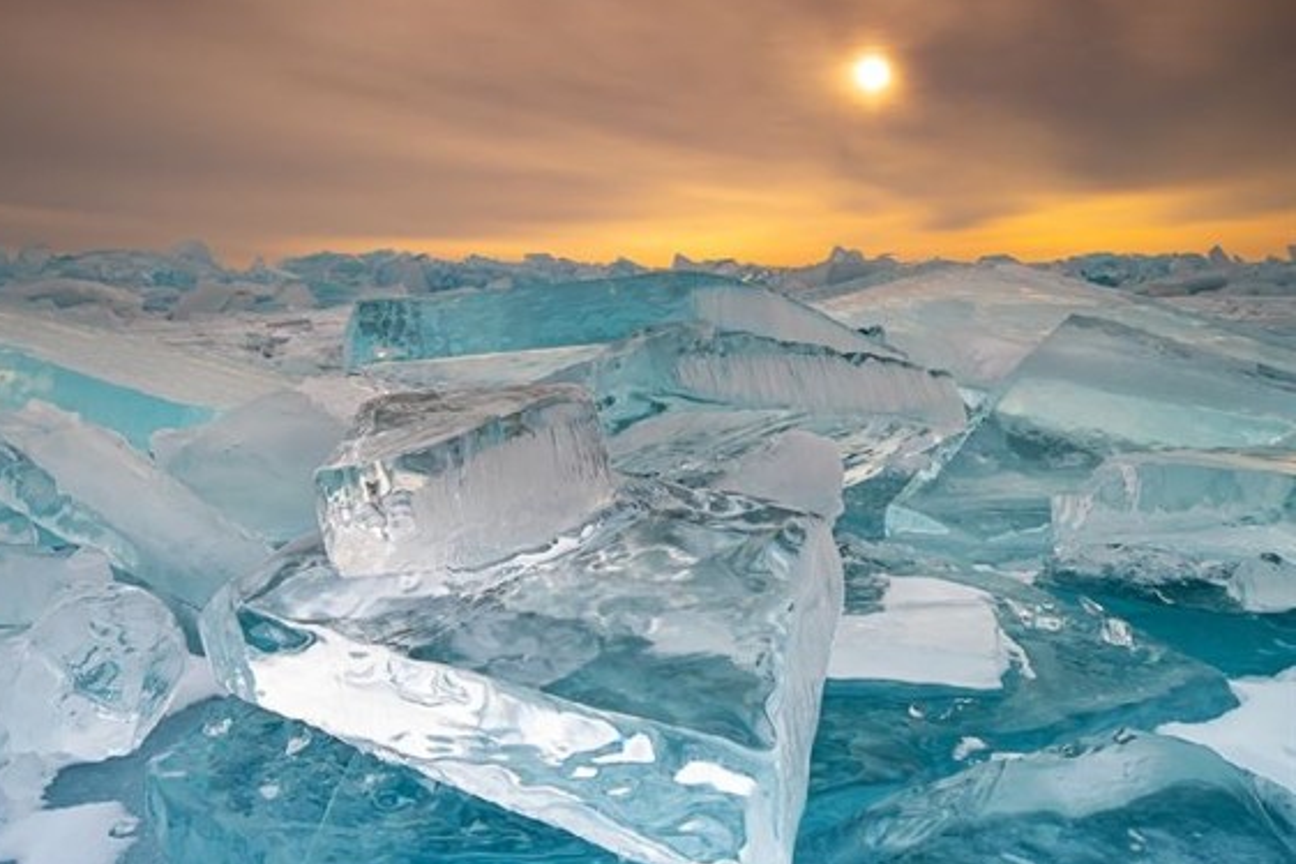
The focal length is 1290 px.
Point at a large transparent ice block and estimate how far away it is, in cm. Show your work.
Location: (579, 673)
Edge pixels: (206, 641), (819, 696)
Span in pixels = sqrt((819 - 206)**2 + (696 - 641)**2) = 615 px
Real span ~ 105.0 cm
Distance = focal length * real span / span in pixels = 1290 * 105.0 / 615 = 220.2 cm
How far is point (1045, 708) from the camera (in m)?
2.518
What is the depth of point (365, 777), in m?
2.359
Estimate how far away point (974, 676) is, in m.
2.580
